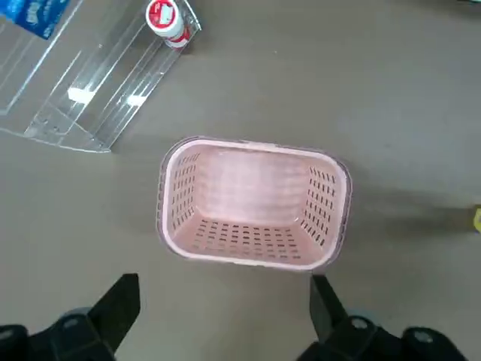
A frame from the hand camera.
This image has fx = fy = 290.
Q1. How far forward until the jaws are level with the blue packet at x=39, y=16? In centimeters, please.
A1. 23 cm

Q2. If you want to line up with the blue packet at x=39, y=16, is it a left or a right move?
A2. left

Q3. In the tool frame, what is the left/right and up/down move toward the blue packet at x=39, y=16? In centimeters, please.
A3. left by 25 cm / up by 23 cm

